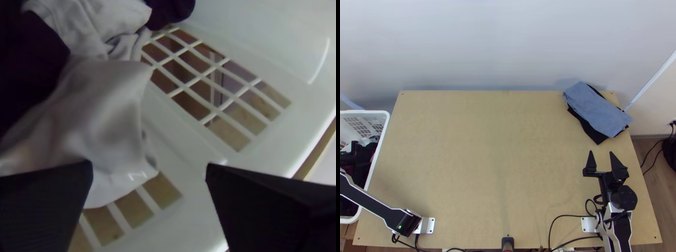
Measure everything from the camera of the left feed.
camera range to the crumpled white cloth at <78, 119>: 10.8 cm
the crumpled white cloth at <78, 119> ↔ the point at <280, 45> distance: 21.8 cm
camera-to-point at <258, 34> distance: 22.9 cm
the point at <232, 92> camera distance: 19.0 cm
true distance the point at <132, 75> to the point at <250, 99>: 11.0 cm
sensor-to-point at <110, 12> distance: 17.1 cm
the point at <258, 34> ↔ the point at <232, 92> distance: 9.5 cm
